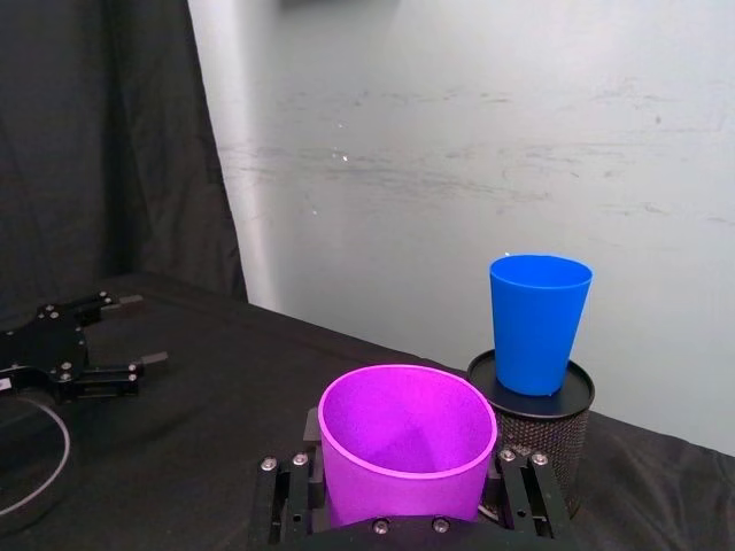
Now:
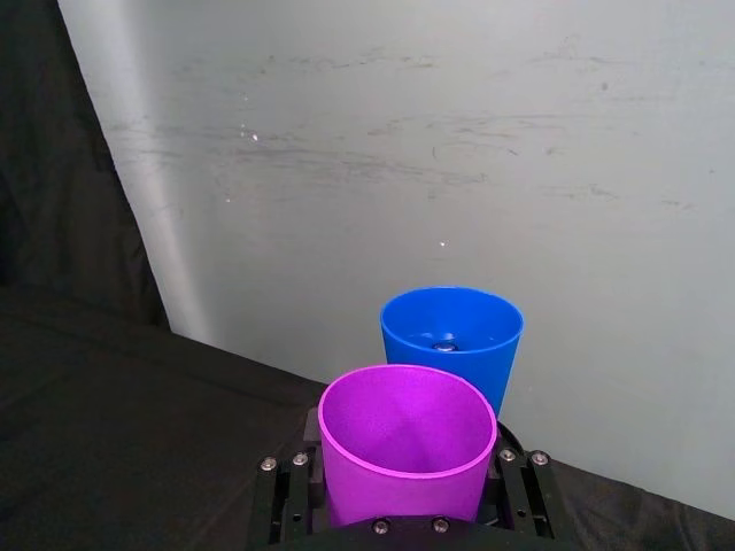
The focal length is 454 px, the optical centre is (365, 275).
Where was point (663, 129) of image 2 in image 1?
[710, 156]
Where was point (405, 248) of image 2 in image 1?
[473, 257]
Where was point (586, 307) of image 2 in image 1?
[638, 312]
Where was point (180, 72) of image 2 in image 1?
[285, 103]
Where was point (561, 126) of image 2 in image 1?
[618, 153]
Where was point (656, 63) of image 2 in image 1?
[704, 101]
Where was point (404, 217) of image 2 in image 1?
[474, 229]
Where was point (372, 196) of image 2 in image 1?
[446, 211]
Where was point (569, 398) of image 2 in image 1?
[620, 399]
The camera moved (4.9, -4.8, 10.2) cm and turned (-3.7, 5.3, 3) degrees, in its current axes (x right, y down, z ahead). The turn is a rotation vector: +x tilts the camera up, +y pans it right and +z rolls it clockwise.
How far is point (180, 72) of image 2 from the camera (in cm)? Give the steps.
Match in image 1: (285, 103)
Lens distortion: small
With the camera's turn undone = (285, 103) rotated by (3.7, -5.3, -3) degrees = (228, 70)
Shift in x = 228 - 180 = 48 px
Pixels from centre = 228 - 365 = -137 px
Depth = (focal length × move right - pixels from centre × move ahead) / shift = (454 × 4.9 - (-137) × 10.2) / 48 = (2224.6 - (-1397.4)) / 48 = 3622 / 48 = 75.5 cm
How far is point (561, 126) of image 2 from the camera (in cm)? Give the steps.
Match in image 1: (618, 153)
Lens distortion: small
With the camera's turn undone = (618, 153) rotated by (3.7, -5.3, -3) degrees = (563, 115)
Shift in y = 115 - 126 = -11 px
Pixels from centre = 115 - 275 = -160 px
Depth = (focal length × move down - pixels from centre × move ahead) / shift = (454 × (-4.8) - (-160) × 10.2) / (-11) = (-2179.2 - (-1632)) / (-11) = -547.2 / (-11) = 49.7 cm
